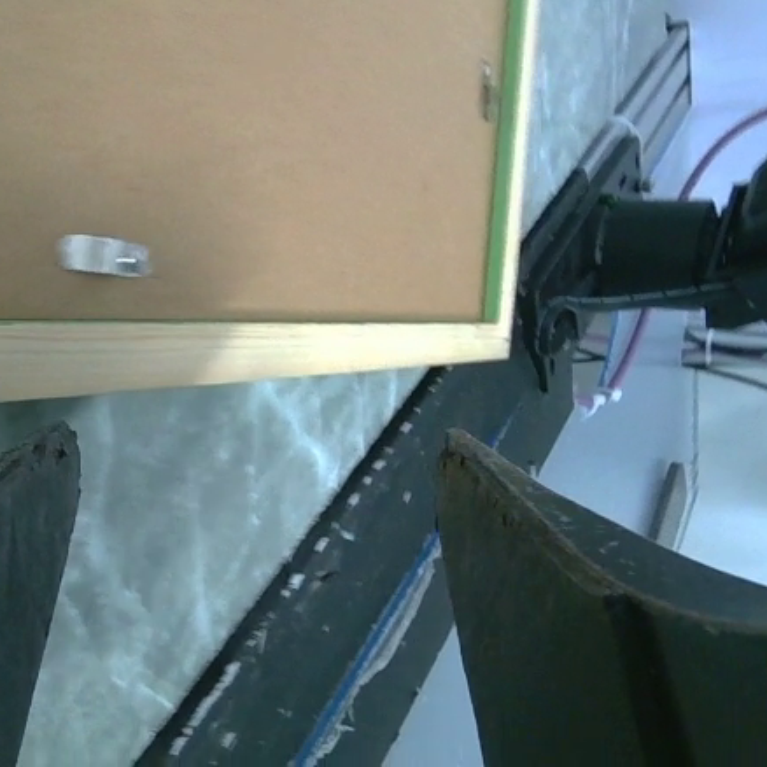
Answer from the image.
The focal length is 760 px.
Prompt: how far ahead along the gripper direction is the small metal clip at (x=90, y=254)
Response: 35 mm

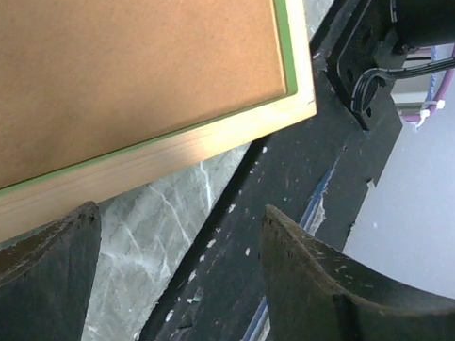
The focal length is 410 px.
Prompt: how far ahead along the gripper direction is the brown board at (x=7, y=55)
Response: 22 mm

